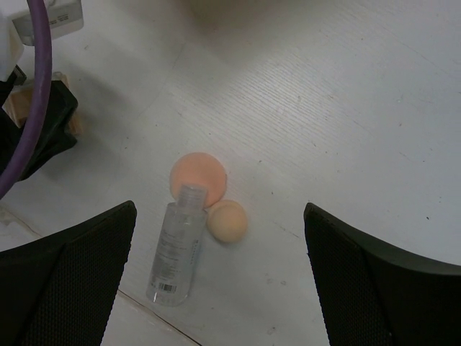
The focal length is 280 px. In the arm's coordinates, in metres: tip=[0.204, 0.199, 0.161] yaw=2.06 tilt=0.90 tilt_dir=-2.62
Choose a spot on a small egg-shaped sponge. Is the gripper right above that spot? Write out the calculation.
Small egg-shaped sponge: at (226, 221)
Going straight down, the gripper lands at: (232, 194)
Offset right in the picture ~ -0.003 m
Offset up in the picture ~ -0.022 m
Picture right, in the arm's axes = (cos(yaw), sin(yaw)) = (cos(2.06), sin(2.06)) = (-0.470, 0.883)
Picture up, in the arm's axes = (-sin(yaw), cos(yaw)) = (-0.883, -0.470)
Move = offset right * picture right + offset up * picture up = -0.003 * (-0.470, 0.883) + (-0.022) * (-0.883, -0.470) = (0.021, 0.008) m
New position = tip + move = (0.204, 0.199) + (0.021, 0.008) = (0.225, 0.207) m
Distance to move = sqrt(0.021**2 + 0.008**2) = 0.022 m
Lined up (within 0.02 m)? 0.022 >= 0.02, so no
